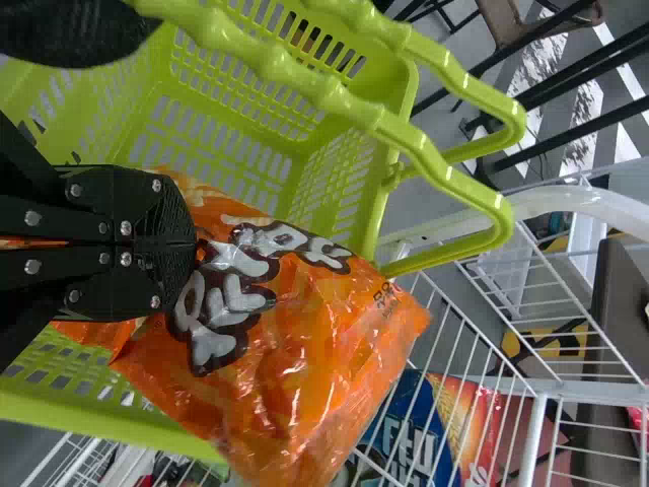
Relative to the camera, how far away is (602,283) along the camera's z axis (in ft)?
3.653

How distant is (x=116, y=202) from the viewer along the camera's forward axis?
12.6 cm

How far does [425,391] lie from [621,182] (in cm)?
243.0

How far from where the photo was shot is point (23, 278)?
0.092m

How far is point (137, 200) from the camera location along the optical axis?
0.136 meters

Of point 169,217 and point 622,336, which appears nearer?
point 169,217

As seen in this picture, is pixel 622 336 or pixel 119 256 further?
pixel 622 336

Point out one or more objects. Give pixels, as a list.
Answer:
- orange bag (313, 355)

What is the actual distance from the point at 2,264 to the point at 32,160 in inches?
1.18

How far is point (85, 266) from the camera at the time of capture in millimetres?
112

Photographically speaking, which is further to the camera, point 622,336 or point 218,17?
point 622,336

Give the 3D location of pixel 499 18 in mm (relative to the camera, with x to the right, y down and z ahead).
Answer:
(779, -1020, 1811)

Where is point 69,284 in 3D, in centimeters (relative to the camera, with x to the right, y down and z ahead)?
(-7.2, 1.2, 11.0)

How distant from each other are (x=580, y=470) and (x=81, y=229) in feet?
3.379

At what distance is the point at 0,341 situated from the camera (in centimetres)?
9.4

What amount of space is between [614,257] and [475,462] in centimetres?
107.9

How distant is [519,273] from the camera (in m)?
2.152

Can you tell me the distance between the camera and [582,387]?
1.375ft
